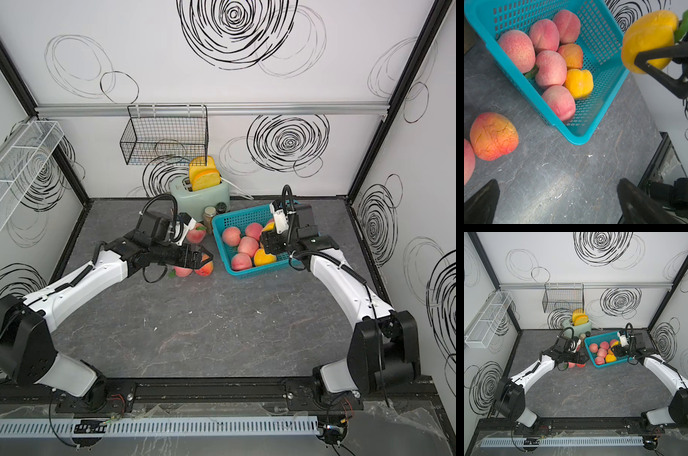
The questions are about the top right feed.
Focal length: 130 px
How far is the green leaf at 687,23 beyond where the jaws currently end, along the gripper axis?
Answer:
About 0.122 metres.
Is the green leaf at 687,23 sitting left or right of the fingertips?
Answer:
The answer is right.
